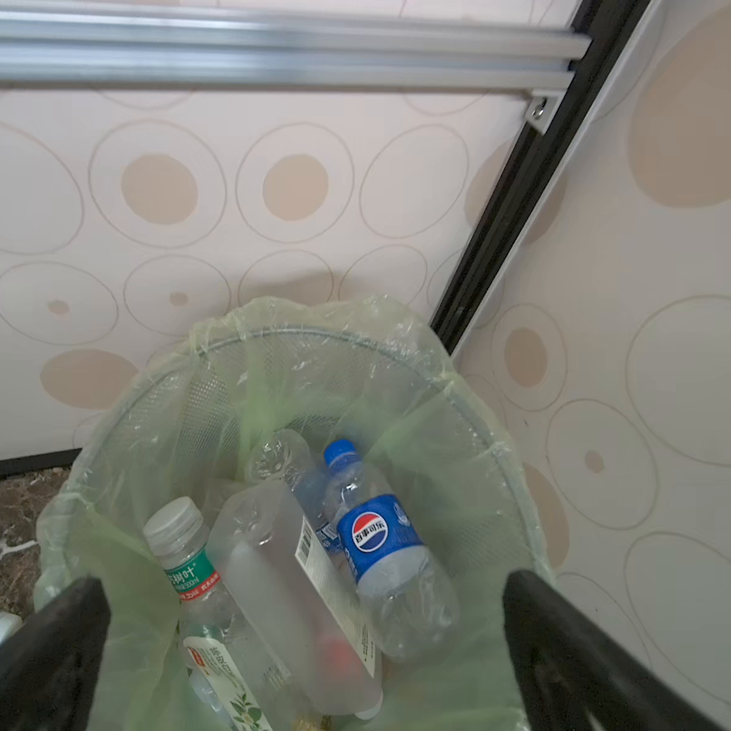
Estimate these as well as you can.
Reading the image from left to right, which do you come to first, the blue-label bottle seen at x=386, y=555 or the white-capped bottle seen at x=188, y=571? the white-capped bottle
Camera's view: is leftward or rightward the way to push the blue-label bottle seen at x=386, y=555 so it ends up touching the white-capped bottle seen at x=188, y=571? leftward
